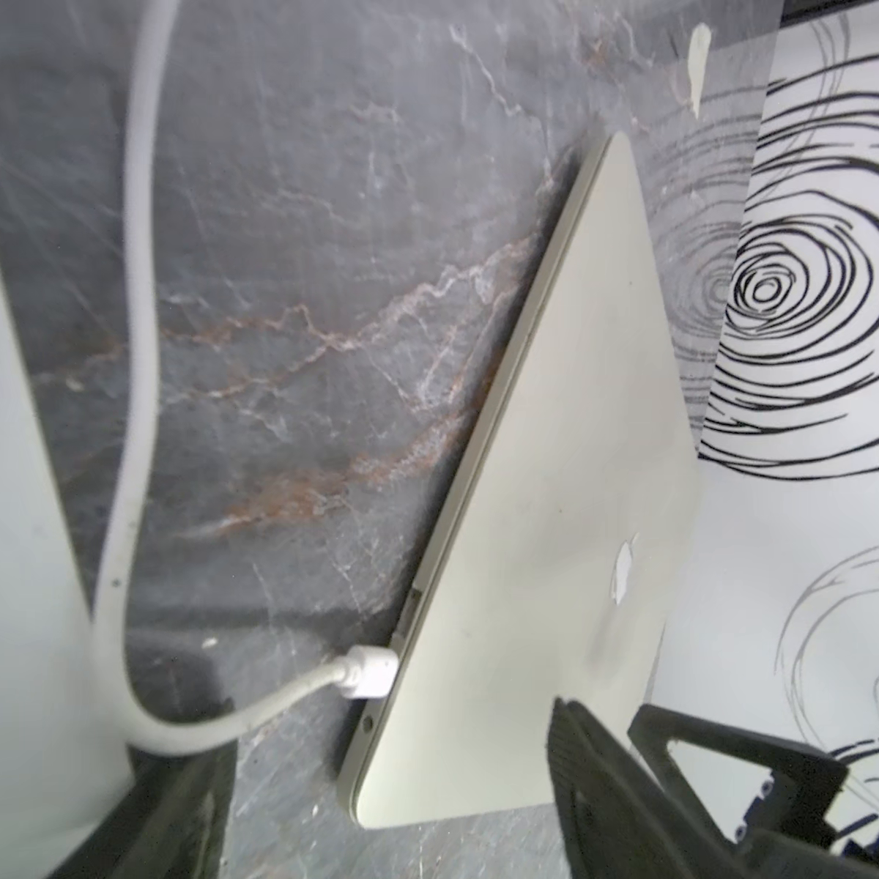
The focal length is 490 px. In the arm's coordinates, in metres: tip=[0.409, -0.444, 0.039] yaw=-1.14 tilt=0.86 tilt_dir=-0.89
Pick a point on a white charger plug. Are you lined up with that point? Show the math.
White charger plug: pixel (368, 669)
Going straight down, the gripper lands at: (303, 660)
Gap right in the picture ≈ 0.011 m
Gap up in the picture ≈ -0.004 m
Picture right, in the arm's axes = (cos(yaw), sin(yaw)) = (cos(-1.14), sin(-1.14)) = (0.418, -0.909)
Picture up, in the arm's axes = (-sin(yaw), cos(yaw)) = (0.909, 0.418)
Move = gap right × picture right + gap up × picture up = 0.011 × (0.418, -0.909) + (-0.004) × (0.909, 0.418) = (0.001, -0.012) m
New position = tip + move = (0.409, -0.444) + (0.001, -0.012) = (0.410, -0.456) m
Distance to move = √(0.001² + (-0.012)²) = 0.012 m
Lined up (within 0.02 m)? 0.012 < 0.02, so yes
